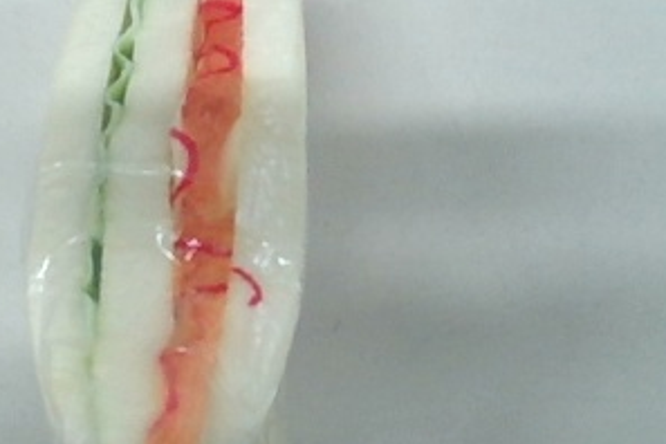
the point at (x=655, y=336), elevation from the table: 0.0 cm
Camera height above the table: 27.7 cm
